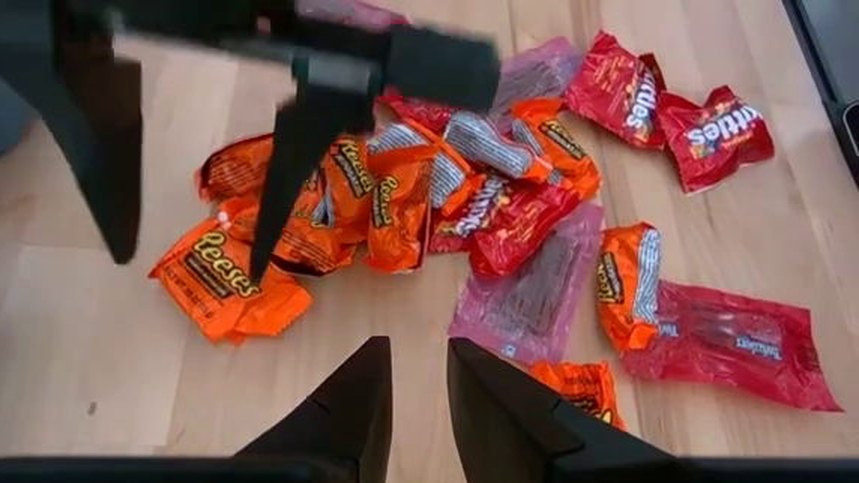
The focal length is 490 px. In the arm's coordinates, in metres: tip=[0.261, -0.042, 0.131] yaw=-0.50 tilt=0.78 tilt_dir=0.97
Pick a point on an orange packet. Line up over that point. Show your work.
Orange packet: pixel (236, 308)
Spot straight below the gripper: (374, 432)
Gap right in the picture ≈ -0.071 m
Gap up in the picture ≈ 0.056 m
Picture right, in the arm's axes = (cos(yaw), sin(yaw)) = (cos(-0.50), sin(-0.50)) = (0.878, -0.479)
Picture up, in the arm's axes = (-sin(yaw), cos(yaw)) = (0.479, 0.878)
Move = gap right · picture right + gap up · picture up = -0.071 · (0.878, -0.479) + 0.056 · (0.479, 0.878) = (-0.036, 0.083) m
New position = tip + move = (0.261, -0.042) + (-0.036, 0.083) = (0.225, 0.041) m
Length of the move = √((-0.036)² + 0.083²) = 0.090 m
Lined up before the move (within 0.02 m)? 0.090 ≥ 0.02, so no
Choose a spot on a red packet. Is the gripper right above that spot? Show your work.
Red packet: pixel (733, 339)
Spot straight below the gripper: (374, 432)
Gap right in the picture ≈ 0.196 m
Gap up in the picture ≈ 0.049 m
Picture right, in the arm's axes = (cos(yaw), sin(yaw)) = (cos(-0.50), sin(-0.50)) = (0.878, -0.479)
Picture up, in the arm's axes = (-sin(yaw), cos(yaw)) = (0.479, 0.878)
Move = gap right · picture right + gap up · picture up = 0.196 · (0.878, -0.479) + 0.049 · (0.479, 0.878) = (0.196, -0.051) m
New position = tip + move = (0.261, -0.042) + (0.196, -0.051) = (0.457, -0.093) m
Length of the move = √(0.196² + (-0.051)²) = 0.203 m
Lined up (within 0.02 m)? 0.203 ≥ 0.02, so no
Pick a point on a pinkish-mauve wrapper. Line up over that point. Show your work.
Pinkish-mauve wrapper: pixel (484, 323)
Spot straight below the gripper: (374, 432)
Gap right in the picture ≈ 0.058 m
Gap up in the picture ≈ 0.057 m
Picture right, in the arm's axes = (cos(yaw), sin(yaw)) = (cos(-0.50), sin(-0.50)) = (0.878, -0.479)
Picture up, in the arm's axes = (-sin(yaw), cos(yaw)) = (0.479, 0.878)
Move = gap right · picture right + gap up · picture up = 0.058 · (0.878, -0.479) + 0.057 · (0.479, 0.878) = (0.078, 0.022) m
New position = tip + move = (0.261, -0.042) + (0.078, 0.022) = (0.339, -0.020) m
Length of the move = √(0.078² + 0.022²) = 0.081 m
Lined up before the move (within 0.02 m)? 0.081 ≥ 0.02, so no
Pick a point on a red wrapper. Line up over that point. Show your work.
Red wrapper: pixel (717, 132)
Spot straight below the gripper: (374, 432)
Gap right in the picture ≈ 0.215 m
Gap up in the picture ≈ 0.182 m
Picture right, in the arm's axes = (cos(yaw), sin(yaw)) = (cos(-0.50), sin(-0.50)) = (0.878, -0.479)
Picture up, in the arm's axes = (-sin(yaw), cos(yaw)) = (0.479, 0.878)
Move = gap right · picture right + gap up · picture up = 0.215 · (0.878, -0.479) + 0.182 · (0.479, 0.878) = (0.276, 0.057) m
New position = tip + move = (0.261, -0.042) + (0.276, 0.057) = (0.537, 0.015) m
Length of the move = √(0.276² + 0.057²) = 0.282 m
Lined up before the move (within 0.02 m)? 0.282 ≥ 0.02, so no
